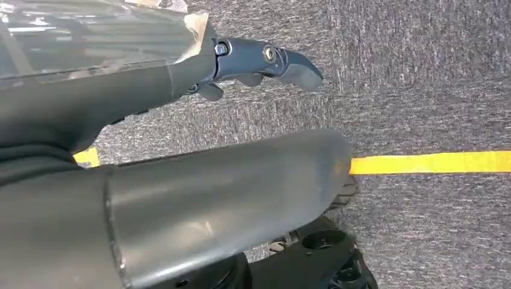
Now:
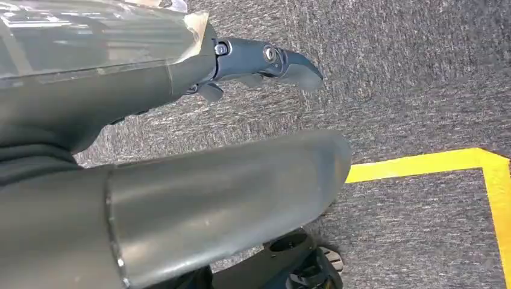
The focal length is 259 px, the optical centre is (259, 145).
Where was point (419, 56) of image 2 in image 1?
[478, 42]
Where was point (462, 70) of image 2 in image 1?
out of view
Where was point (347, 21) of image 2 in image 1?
out of view
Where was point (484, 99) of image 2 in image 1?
out of view
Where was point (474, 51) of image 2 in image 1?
out of view
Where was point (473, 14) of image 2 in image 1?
out of view
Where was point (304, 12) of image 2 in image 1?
out of view
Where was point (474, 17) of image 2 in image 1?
out of view
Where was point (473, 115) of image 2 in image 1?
out of view
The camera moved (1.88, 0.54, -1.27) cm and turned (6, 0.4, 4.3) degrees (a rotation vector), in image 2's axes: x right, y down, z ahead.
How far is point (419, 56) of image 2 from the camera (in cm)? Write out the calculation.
In image 1: (478, 42)
Lens distortion: small
With the camera's turn undone = (478, 42) rotated by (-6, -0.4, -4.3) degrees = (460, 58)
Shift in x = 460 − 419 = 41 px
Pixels from centre = 460 − 259 = 201 px
Depth = (focal length × move right − pixels from centre × move ahead) ÷ shift = (259 × 1.88 − 201 × (-1.27)) ÷ 41 = (486.92 − (-255.27)) ÷ 41 = 742.19 ÷ 41 = 18.1 cm
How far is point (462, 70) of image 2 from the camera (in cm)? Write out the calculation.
In image 1: out of view, so can't triangulate
Depth ≈ 17.6 cm
